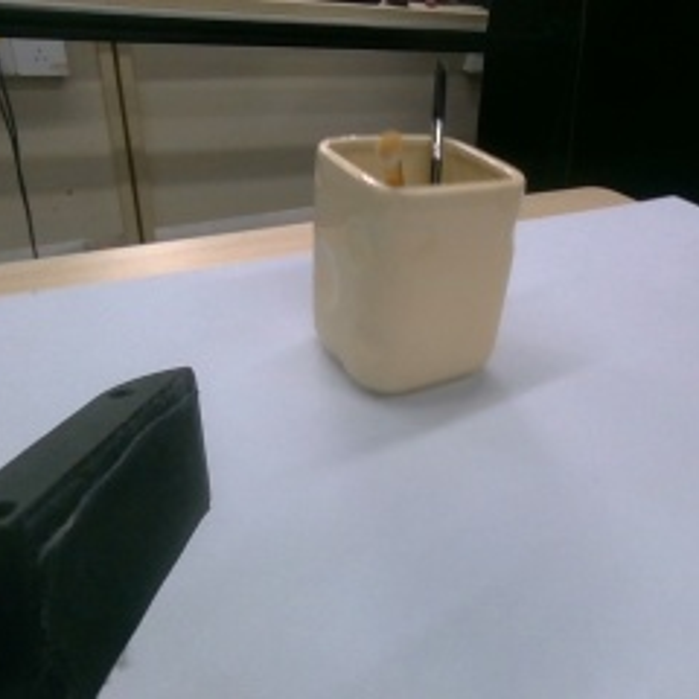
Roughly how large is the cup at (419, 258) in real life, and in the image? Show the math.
Actual span: about 13.3 cm
Edges: (419, 135), (419, 385)
Span in pixels = 385 - 135 = 250 px
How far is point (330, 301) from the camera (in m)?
0.32
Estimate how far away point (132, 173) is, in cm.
137.1
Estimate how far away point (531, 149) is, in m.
1.51
